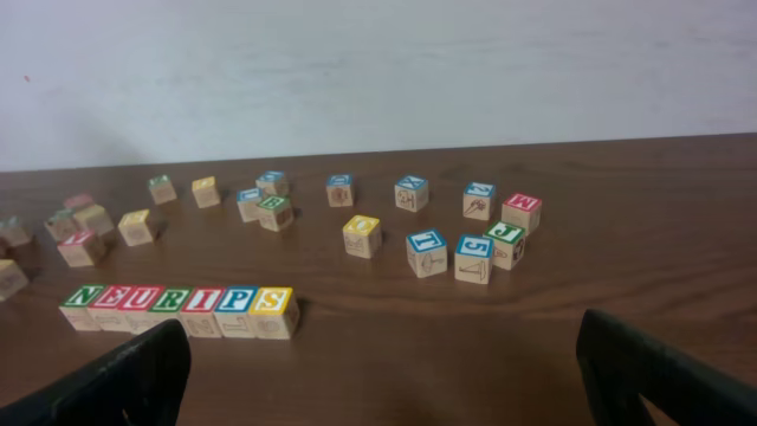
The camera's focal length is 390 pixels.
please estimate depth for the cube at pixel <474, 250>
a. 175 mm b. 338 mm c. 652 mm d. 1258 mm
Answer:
b
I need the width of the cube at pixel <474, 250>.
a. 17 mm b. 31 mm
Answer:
b
